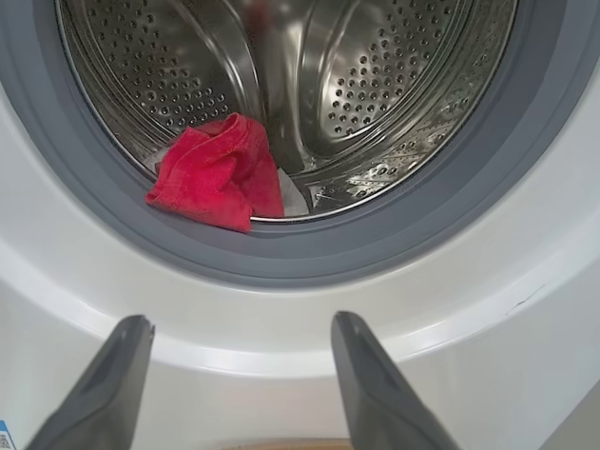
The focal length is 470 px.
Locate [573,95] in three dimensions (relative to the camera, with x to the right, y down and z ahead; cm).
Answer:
(15.1, -7.1, 27.7)

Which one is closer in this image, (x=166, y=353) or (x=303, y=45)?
(x=166, y=353)

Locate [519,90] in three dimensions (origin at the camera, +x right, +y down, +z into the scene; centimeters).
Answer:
(12.8, -7.8, 29.1)

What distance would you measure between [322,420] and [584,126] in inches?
11.56

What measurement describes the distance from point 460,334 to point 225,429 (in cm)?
21.8

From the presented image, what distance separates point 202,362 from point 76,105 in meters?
0.211

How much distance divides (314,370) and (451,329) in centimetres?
10.8

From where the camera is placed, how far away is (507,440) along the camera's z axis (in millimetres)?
440

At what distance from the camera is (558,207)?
0.317m

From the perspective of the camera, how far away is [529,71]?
284 mm

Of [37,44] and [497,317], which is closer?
[37,44]

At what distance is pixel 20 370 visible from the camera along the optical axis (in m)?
0.341

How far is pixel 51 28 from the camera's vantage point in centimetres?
25.4

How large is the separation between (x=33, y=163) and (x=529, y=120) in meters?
0.296

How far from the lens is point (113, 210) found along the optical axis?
0.291m

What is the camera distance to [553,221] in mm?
322

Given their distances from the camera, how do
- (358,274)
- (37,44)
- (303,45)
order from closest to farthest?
1. (37,44)
2. (358,274)
3. (303,45)

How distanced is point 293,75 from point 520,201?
377mm

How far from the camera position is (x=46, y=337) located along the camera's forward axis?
322mm

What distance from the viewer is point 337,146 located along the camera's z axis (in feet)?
2.069

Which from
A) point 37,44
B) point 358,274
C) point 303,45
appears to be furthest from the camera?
point 303,45

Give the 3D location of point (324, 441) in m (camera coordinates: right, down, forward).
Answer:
(0.022, 0.196, 0.411)
